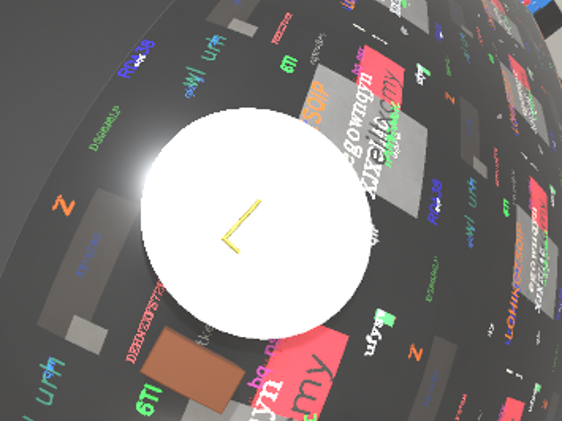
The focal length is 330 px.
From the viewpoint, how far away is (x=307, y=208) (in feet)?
1.05

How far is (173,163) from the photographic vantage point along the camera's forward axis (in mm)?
277

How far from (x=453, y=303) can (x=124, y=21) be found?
176.4cm

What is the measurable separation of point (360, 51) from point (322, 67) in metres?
0.08

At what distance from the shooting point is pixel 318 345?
288 millimetres

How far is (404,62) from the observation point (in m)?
0.46

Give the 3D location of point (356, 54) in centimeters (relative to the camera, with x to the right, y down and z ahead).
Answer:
(11.1, -21.7, 42.4)

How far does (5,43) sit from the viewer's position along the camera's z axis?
114.1cm

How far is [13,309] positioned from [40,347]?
0.04 m

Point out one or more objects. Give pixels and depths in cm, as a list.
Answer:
- block (192, 371): 20.4 cm
- hex key (238, 223): 28.9 cm
- plate (276, 242): 29.9 cm

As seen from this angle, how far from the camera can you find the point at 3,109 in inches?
41.49

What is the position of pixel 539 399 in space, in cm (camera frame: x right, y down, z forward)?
(46.6, 28.7, 38.8)

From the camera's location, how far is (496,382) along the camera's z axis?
14.03 inches

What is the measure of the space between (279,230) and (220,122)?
11.4cm

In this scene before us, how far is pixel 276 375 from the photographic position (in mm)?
267
